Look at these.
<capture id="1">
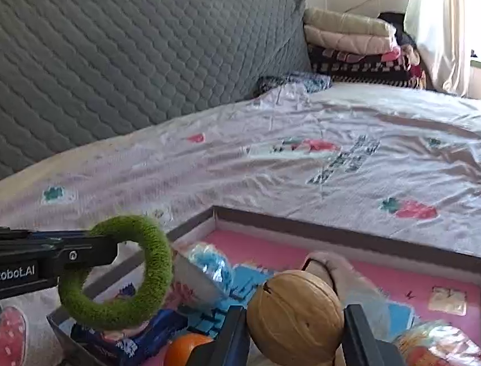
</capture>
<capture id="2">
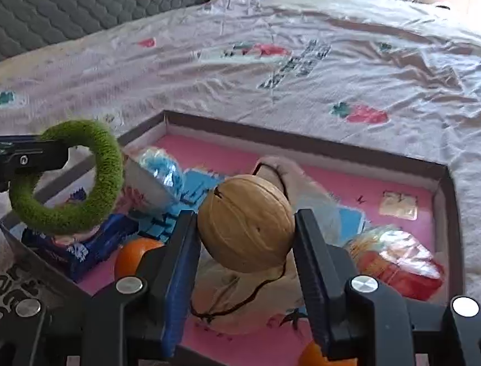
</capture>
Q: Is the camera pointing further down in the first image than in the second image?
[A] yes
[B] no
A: [B] no
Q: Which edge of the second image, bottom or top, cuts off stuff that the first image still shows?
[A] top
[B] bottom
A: [A] top
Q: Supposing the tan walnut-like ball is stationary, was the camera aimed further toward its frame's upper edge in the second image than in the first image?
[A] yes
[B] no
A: [B] no
